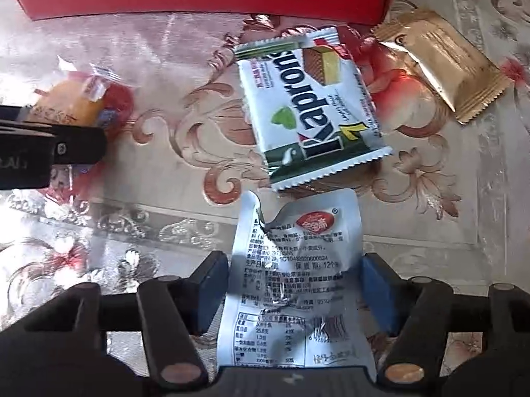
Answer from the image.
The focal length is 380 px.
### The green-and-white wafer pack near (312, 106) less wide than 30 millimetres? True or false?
false

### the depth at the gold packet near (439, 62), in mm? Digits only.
200

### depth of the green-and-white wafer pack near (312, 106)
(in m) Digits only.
0.180

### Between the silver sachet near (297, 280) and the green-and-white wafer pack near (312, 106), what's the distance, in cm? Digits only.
8.5

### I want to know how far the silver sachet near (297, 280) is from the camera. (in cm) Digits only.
13.3

